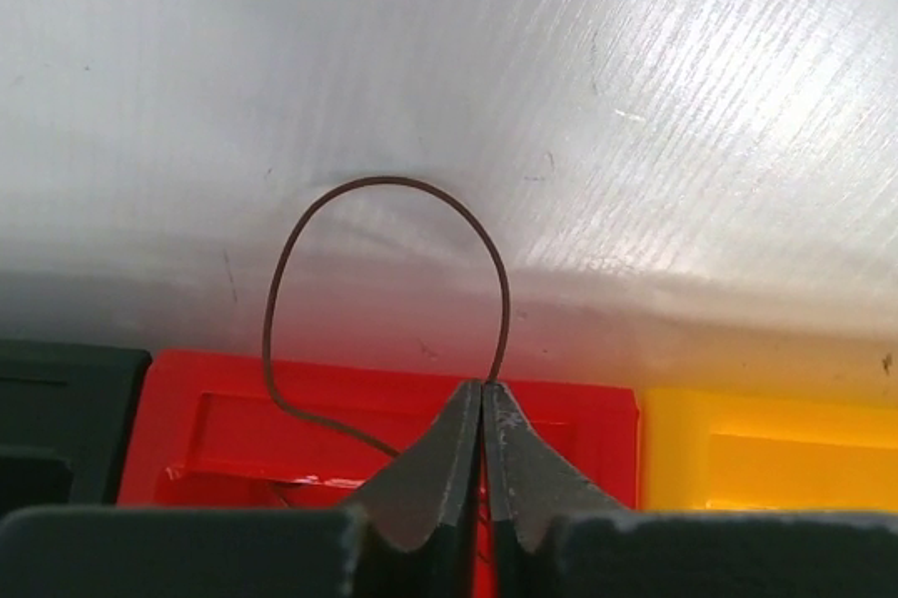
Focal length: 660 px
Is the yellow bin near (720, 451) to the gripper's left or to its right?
right
